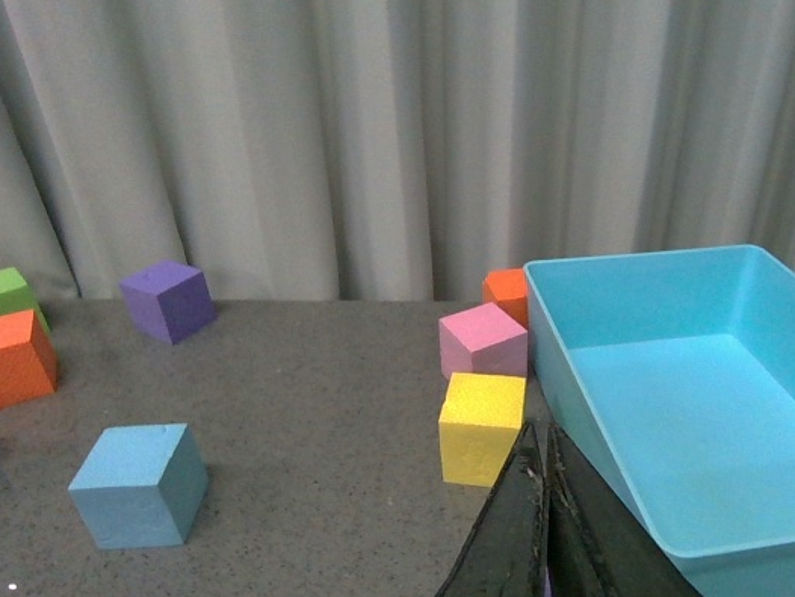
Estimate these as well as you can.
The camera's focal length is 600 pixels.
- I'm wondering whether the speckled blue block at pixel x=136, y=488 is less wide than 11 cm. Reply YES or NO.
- YES
